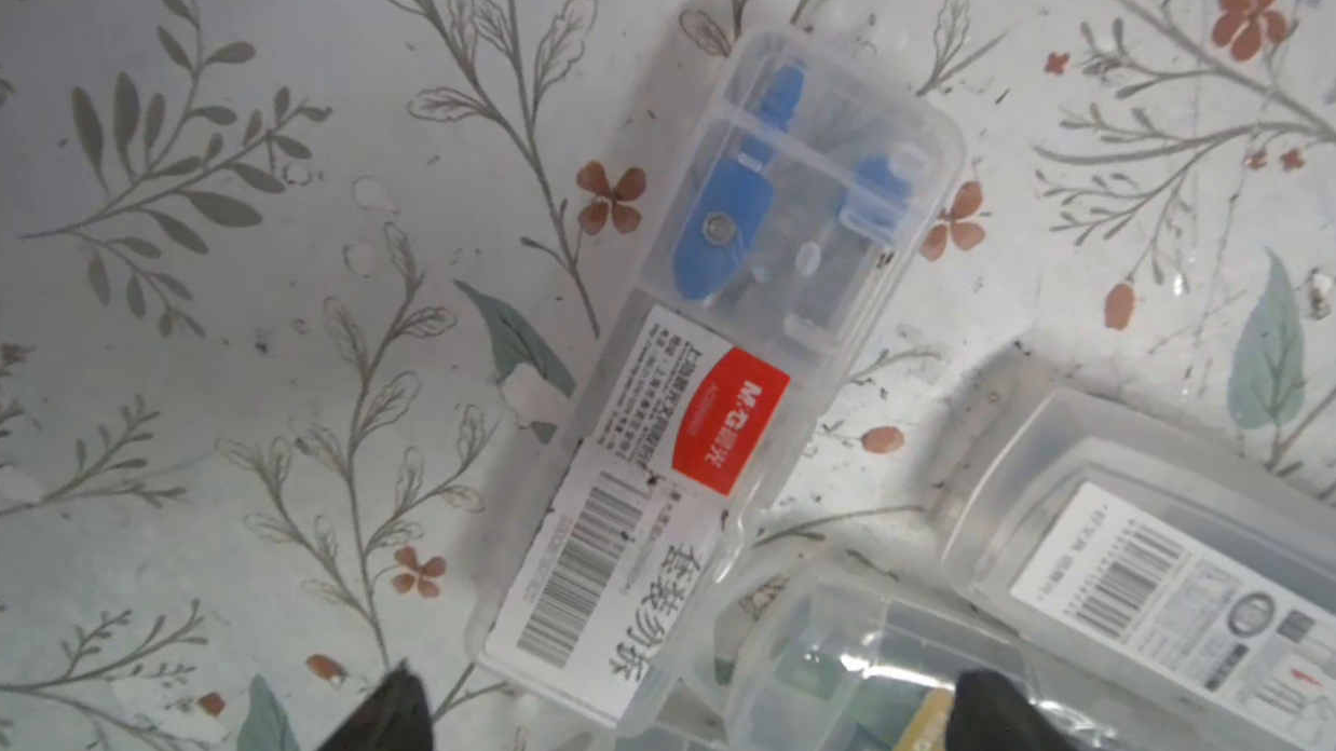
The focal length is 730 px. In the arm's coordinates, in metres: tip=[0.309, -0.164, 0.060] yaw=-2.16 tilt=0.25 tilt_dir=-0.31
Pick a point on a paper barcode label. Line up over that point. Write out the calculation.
Paper barcode label: pixel (1120, 575)
Where the gripper would land: (730, 536)
Gap right in the image ~ 0.070 m
Gap up in the image ~ -0.004 m
Image right, in the arm's axes = (cos(yaw), sin(yaw)) = (cos(-2.16), sin(-2.16)) = (-0.556, -0.831)
Image up, in the arm's axes = (-sin(yaw), cos(yaw)) = (0.831, -0.556)
Move = gap right * image right + gap up * image up = 0.070 * (-0.556, -0.831) + (-0.004) * (0.831, -0.556) = (-0.042, -0.056) m
Goal = tip + move = (0.309, -0.164) + (-0.042, -0.056) = (0.267, -0.220) m
Length of the move = sqrt((-0.042)**2 + (-0.056)**2) = 0.070 m
Lined up already (within 0.02 m)? 0.070 >= 0.02, so no
